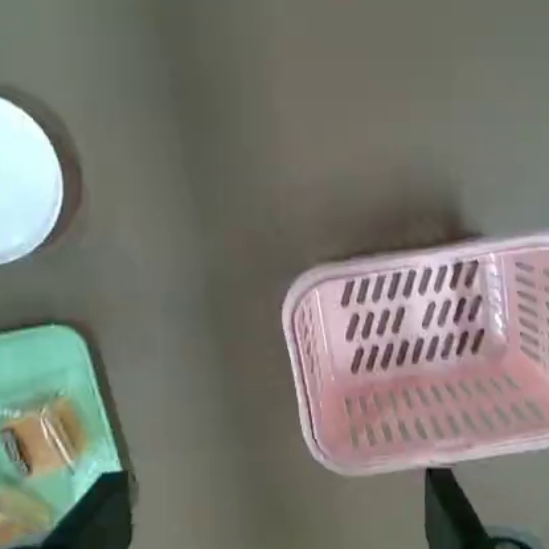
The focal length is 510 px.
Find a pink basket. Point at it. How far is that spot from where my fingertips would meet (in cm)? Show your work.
Where the fingertips would meet: pixel (281, 472), depth ~ 15.6 cm
Pink basket: pixel (442, 356), depth ~ 61.3 cm
Ahead = object depth - fingertip depth = 61.3 - 15.6 = 45.7 cm
Right of the fingertips ~ 16.7 cm
Down from the fingertips ~ 2.1 cm
Straight-line distance = sqrt(ahead**2 + right**2 + down**2) = sqrt(45.7**2 + 16.7**2 + 2.1**2) = 48.7 cm
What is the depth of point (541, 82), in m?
0.547
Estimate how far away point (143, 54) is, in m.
0.546
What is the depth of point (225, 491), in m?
0.654
